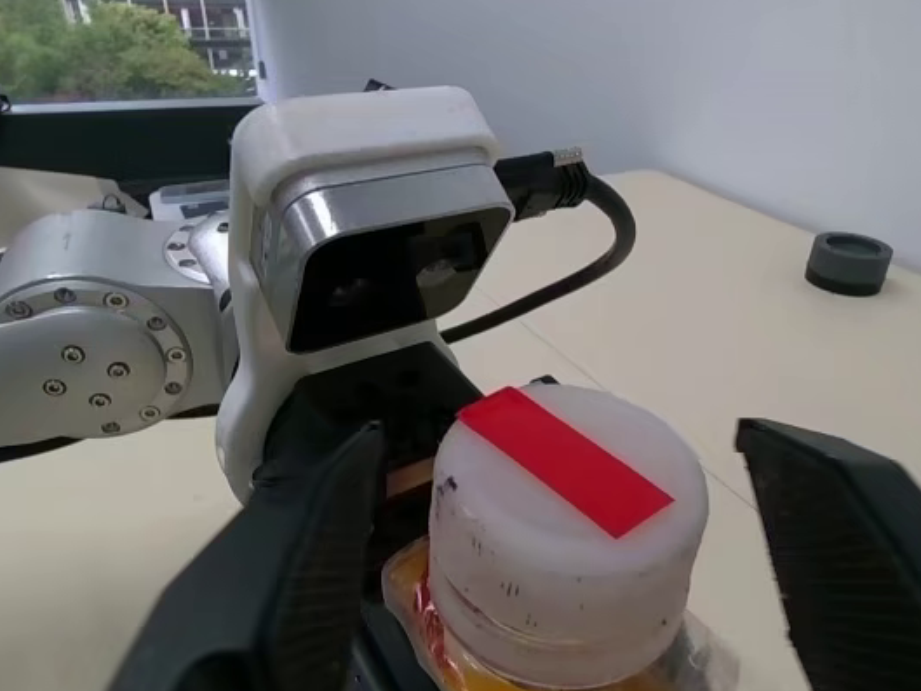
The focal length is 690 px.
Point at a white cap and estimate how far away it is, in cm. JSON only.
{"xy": [559, 603], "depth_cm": 8.9}
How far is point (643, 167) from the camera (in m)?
0.922
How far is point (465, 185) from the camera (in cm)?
12.4
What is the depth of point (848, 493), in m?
0.075
